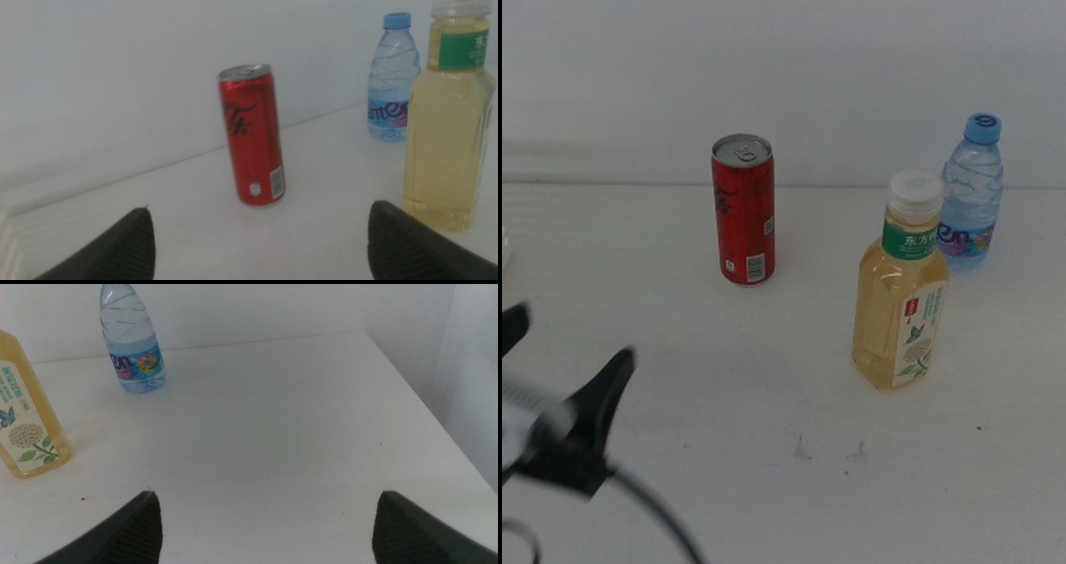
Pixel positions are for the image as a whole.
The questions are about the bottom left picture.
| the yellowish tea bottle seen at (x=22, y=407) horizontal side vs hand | left |
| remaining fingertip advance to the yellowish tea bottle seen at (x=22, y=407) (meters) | 0.216 |
